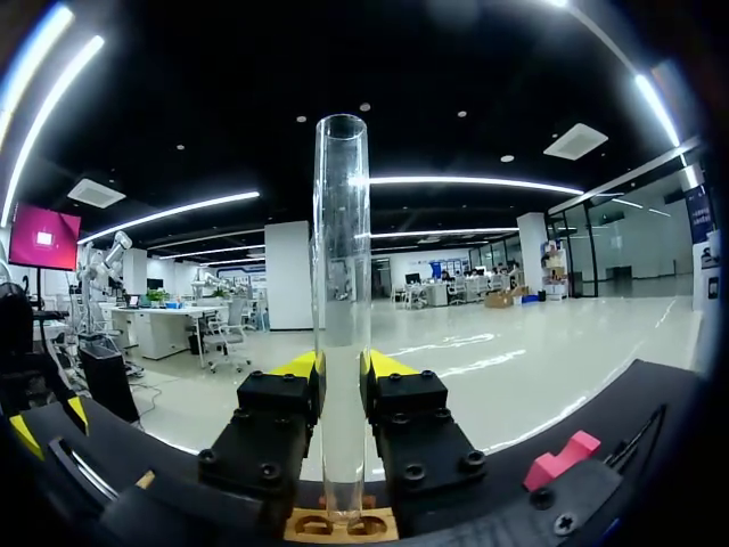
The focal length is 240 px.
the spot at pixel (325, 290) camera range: 9.9 cm
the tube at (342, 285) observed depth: 9.8 cm
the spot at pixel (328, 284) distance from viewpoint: 9.9 cm
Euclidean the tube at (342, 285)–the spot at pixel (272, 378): 4.8 cm
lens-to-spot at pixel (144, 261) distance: 493.6 cm
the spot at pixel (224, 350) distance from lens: 261.1 cm
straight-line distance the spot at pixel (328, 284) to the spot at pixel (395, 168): 386.2 cm
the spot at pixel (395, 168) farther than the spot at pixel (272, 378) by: 347.3 cm
